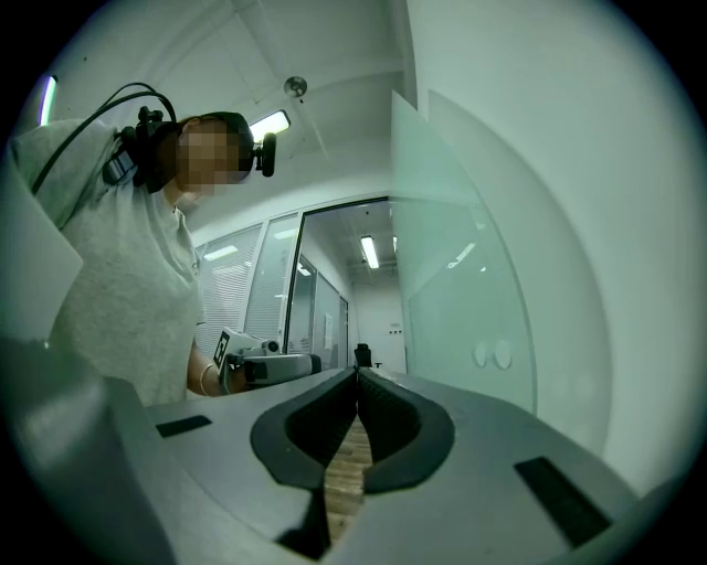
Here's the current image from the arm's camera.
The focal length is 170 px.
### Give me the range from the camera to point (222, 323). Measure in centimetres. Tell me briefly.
Measured from the camera, point (222, 323) is 131.9cm away.

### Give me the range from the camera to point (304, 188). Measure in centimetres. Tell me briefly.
Measured from the camera, point (304, 188) is 162.9cm away.

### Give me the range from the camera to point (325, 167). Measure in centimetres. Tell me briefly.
Measured from the camera, point (325, 167) is 168.4cm away.

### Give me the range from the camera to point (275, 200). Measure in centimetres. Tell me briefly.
Measured from the camera, point (275, 200) is 169.6cm away.

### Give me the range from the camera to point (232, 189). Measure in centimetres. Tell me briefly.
Measured from the camera, point (232, 189) is 222.6cm away.

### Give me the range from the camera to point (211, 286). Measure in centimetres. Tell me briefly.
Measured from the camera, point (211, 286) is 154.1cm away.

